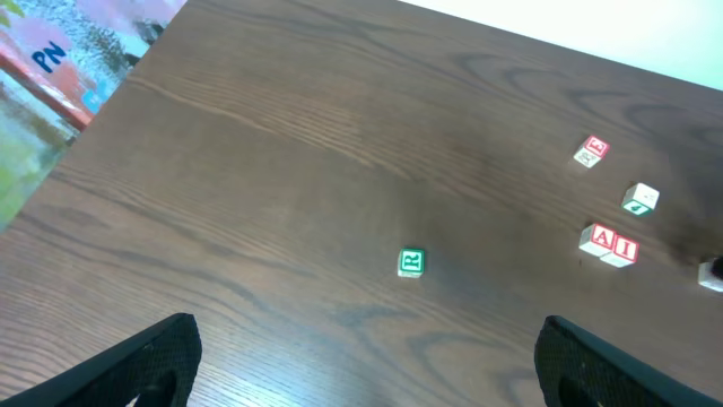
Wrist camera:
(1) Please give distance of the spot at pixel [50, 103] from the spot at pixel [560, 211].
[1] 47.0 cm
[2] 211.1 cm
[3] 447.6 cm
[4] 99.6 cm
Solution: 4
(2) Figure out the depth difference between the spot at pixel [50, 103] and the closer spot at pixel [394, 280]
[1] 27.1 cm
[2] 59.5 cm
Solution: 1
(3) Could you estimate how far the spot at pixel [526, 150] is from the camera?
[1] 110.2 cm
[2] 56.6 cm
[3] 214.7 cm
[4] 418.3 cm
Solution: 2
(4) Estimate the distance from the camera to the spot at pixel [377, 139].
[1] 57.2 cm
[2] 90.4 cm
[3] 36.2 cm
Solution: 1
(5) Estimate how far the spot at pixel [241, 251] lies from the spot at pixel [394, 280] in the physical scene.
[1] 21.3 cm
[2] 35.2 cm
[3] 95.9 cm
[4] 58.1 cm
Solution: 1
